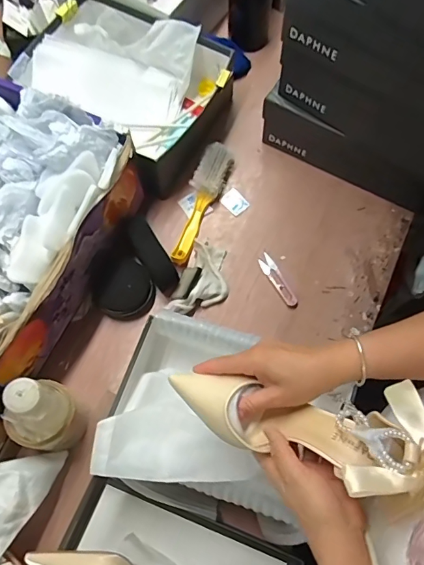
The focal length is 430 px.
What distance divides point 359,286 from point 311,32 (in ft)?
1.168

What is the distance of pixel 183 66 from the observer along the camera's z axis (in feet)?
2.605

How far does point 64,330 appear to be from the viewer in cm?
66.9

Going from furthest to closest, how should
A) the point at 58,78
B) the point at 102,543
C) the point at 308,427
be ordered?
the point at 58,78 > the point at 102,543 > the point at 308,427

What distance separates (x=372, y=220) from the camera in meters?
0.742

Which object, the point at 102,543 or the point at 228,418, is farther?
the point at 102,543

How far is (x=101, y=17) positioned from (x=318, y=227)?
526mm

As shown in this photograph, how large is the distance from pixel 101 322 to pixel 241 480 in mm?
342

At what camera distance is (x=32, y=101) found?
61.5cm

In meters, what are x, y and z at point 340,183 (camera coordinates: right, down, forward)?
(0.229, -0.163, 0.779)

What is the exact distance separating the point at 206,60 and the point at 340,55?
29.8cm

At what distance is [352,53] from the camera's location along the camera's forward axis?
22.47 inches

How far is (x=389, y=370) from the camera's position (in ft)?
1.345

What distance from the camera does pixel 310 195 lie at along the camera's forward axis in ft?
2.542

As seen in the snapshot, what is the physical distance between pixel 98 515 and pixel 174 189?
1.741 ft

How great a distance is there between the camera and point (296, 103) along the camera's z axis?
712 millimetres

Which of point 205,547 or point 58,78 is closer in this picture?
point 205,547

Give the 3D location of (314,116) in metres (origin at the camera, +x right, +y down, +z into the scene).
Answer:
(0.161, -0.248, 0.706)

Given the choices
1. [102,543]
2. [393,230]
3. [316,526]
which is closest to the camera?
[316,526]

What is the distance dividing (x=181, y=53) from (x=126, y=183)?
265 mm

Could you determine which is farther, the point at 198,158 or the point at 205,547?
the point at 198,158

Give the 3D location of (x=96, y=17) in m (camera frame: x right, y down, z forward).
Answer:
(-0.200, -0.451, 0.838)

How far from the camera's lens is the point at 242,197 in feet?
2.529
